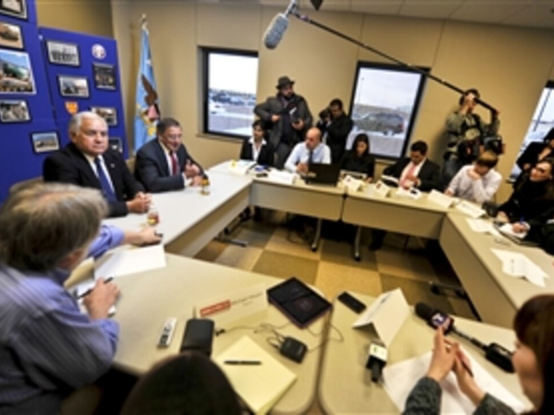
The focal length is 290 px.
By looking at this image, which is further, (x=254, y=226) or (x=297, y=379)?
(x=254, y=226)

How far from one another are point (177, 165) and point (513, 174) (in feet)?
15.8

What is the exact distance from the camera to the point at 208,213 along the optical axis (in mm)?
2001

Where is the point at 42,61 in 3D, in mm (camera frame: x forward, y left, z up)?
(2856, 2249, 1408)

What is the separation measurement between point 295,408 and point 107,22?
5.45 metres

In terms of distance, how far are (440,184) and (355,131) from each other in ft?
6.18

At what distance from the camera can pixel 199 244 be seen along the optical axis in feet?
7.02

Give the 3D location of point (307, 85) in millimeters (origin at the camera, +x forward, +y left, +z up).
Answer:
(4394, -475, 1886)

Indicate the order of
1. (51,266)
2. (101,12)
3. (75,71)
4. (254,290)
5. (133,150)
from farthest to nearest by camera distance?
(133,150) → (101,12) → (75,71) → (254,290) → (51,266)

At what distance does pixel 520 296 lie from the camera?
1.36m

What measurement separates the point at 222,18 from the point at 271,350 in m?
4.84

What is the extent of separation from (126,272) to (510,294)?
1.81m

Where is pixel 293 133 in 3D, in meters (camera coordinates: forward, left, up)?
(3.94, -0.24, 1.02)

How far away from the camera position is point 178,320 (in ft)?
3.39

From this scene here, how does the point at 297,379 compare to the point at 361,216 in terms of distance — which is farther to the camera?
the point at 361,216

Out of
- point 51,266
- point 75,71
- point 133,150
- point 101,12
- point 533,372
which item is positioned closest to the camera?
point 533,372

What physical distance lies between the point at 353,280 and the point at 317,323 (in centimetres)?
164

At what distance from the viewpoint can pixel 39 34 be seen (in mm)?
2861

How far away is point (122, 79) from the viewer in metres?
4.62

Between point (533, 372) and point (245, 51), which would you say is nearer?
point (533, 372)

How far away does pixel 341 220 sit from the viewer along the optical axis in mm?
2927

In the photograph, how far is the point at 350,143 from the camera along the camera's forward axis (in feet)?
15.4

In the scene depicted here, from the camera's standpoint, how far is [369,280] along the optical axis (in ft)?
8.65
